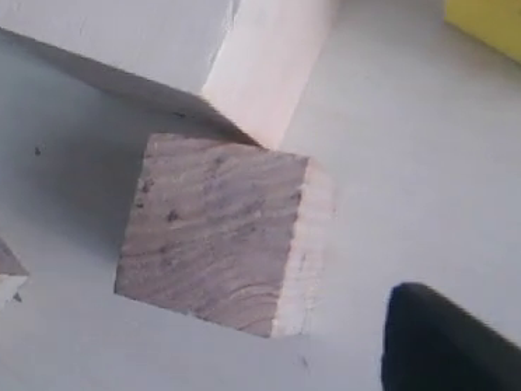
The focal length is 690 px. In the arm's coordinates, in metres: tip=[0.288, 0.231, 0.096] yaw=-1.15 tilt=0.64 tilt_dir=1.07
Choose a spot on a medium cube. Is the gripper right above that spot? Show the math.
Medium cube: pixel (219, 231)
Where the gripper would land: (272, 308)
Error right in the picture ≈ -0.015 m
Error up in the picture ≈ 0.020 m
Picture right, in the arm's axes = (cos(yaw), sin(yaw)) = (cos(-1.15), sin(-1.15)) = (0.408, -0.913)
Picture up, in the arm's axes = (-sin(yaw), cos(yaw)) = (0.913, 0.408)
Move = error right × picture right + error up × picture up = -0.015 × (0.408, -0.913) + 0.020 × (0.913, 0.408) = (0.012, 0.022) m
Goal = tip + move = (0.288, 0.231) + (0.012, 0.022) = (0.300, 0.253) m
Length of the move = √(0.012² + 0.022²) = 0.025 m
Lined up (within 0.02 m)? 0.025 ≥ 0.02, so no
